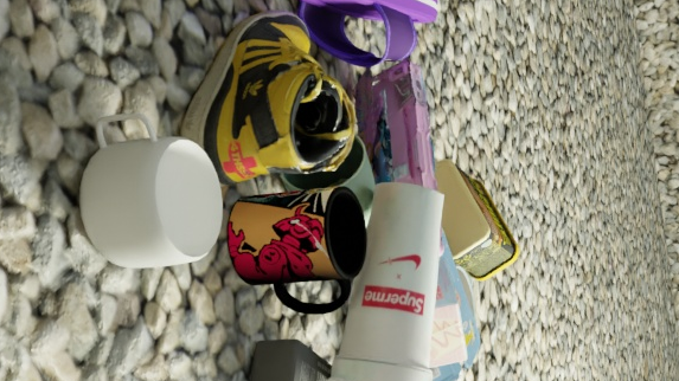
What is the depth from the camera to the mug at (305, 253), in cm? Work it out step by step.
Edge pixels: (227, 248), (366, 248)
True size parallel to the image plane ≈ 12.6 cm
Apparent size = 366 - 227 = 139 px
Focal length ≈ 1090 px
Distance from the camera = focal length × true size / apparent size = 1090 × 12.6 / 139 = 98.8 cm
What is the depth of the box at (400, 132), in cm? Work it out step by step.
Edge pixels: (406, 59), (422, 186)
True size parallel to the image plane ≈ 13.6 cm
Apparent size = √((422 - 406)² + (186 - 59)²) = 128 px
Distance from the camera = focal length × true size / apparent size = 1090 × 13.6 / 128 = 115.8 cm
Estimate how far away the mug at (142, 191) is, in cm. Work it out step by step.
Edge pixels: (139, 114), (139, 269)
True size parallel to the image plane ≈ 11.3 cm
Apparent size = 269 - 114 = 155 px
Distance from the camera = focal length × true size / apparent size = 1090 × 11.3 / 155 = 79.5 cm
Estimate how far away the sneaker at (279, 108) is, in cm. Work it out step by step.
Edge pixels: (179, 128), (356, 128)
True size parallel to the image plane ≈ 15.5 cm
Apparent size = 356 - 179 = 177 px
Distance from the camera = focal length × true size / apparent size = 1090 × 15.5 / 177 = 95.5 cm
